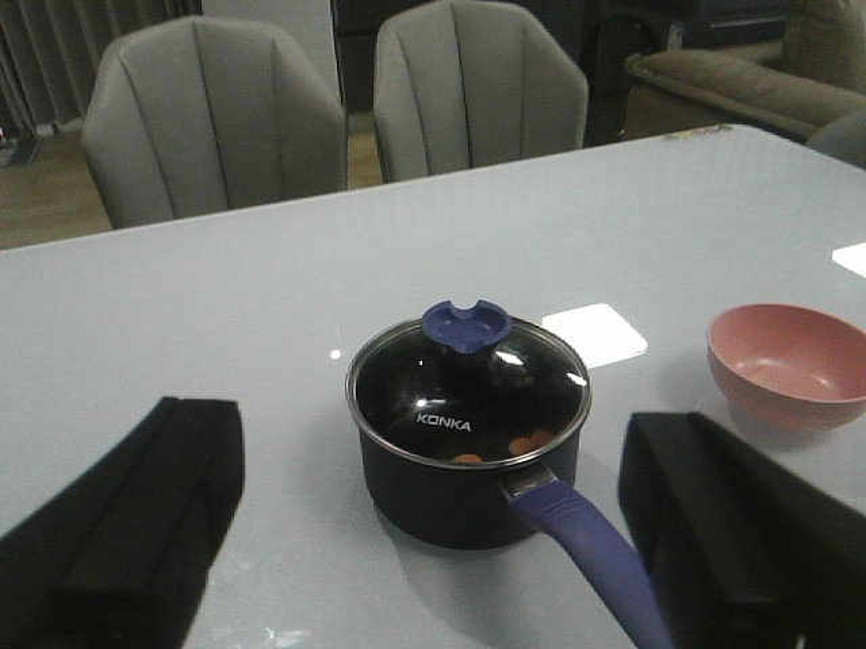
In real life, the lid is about sixteen centimetres long.
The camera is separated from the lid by forty-four centimetres.
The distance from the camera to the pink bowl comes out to fifty-nine centimetres.
